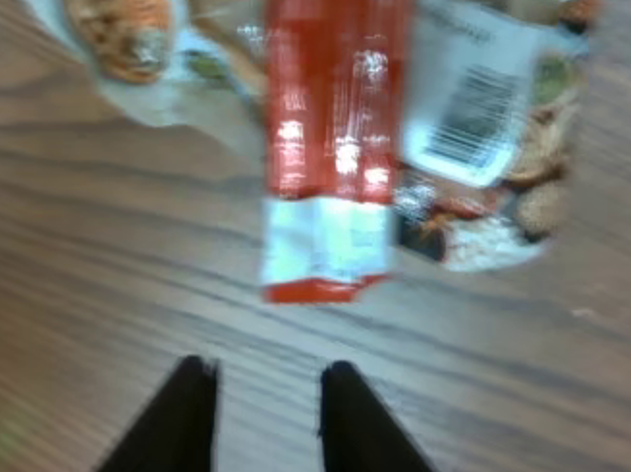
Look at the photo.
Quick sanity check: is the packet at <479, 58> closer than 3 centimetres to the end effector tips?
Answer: No.
